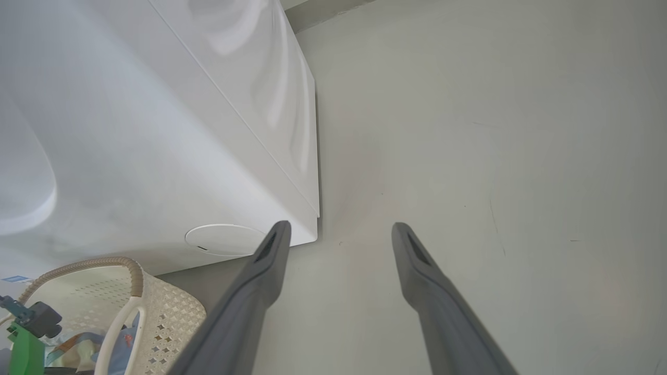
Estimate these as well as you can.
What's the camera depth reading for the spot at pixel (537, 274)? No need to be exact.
Approximately 259 mm.
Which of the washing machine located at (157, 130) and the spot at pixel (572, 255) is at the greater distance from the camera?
The spot at pixel (572, 255).
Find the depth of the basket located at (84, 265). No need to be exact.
Approximately 331 mm.
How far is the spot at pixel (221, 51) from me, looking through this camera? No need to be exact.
Approximately 235 mm.
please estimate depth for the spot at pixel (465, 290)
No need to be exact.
Approximately 276 mm.
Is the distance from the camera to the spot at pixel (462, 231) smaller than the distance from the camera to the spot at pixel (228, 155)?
No.
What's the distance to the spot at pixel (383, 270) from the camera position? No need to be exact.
Approximately 320 mm.
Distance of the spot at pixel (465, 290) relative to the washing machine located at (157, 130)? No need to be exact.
Approximately 327 mm.
